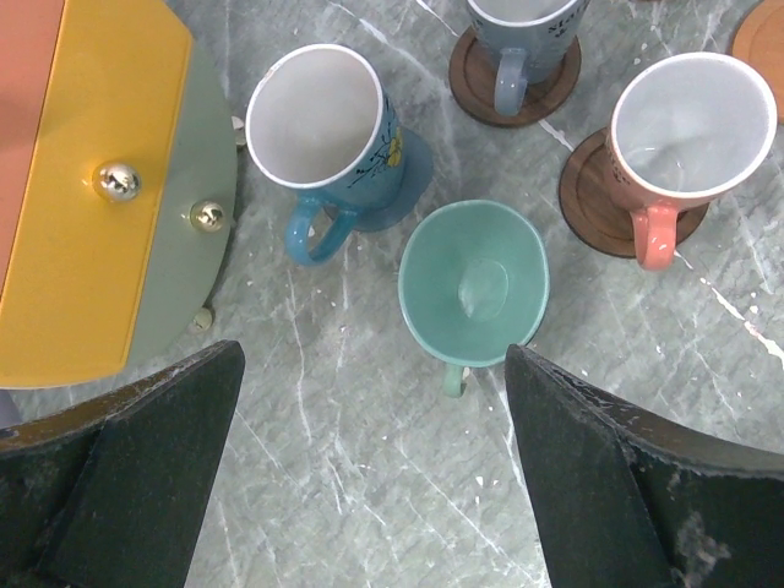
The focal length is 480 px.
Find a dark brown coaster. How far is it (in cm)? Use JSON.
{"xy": [597, 221], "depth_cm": 31.1}
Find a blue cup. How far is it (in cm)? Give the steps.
Pixel: (327, 140)
Endpoints: (281, 59), (373, 229)
Size in the image = sqrt((373 - 281)**2 + (229 - 59)**2) = 193 px
Real size ~ 13.2 cm
Distance = focal length * real size / size in the image = 480 * 13.2 / 193 = 32.8 cm
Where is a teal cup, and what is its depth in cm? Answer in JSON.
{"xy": [474, 276], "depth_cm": 32.9}
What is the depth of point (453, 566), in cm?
32.5
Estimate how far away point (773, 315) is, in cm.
28.5
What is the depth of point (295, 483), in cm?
36.1
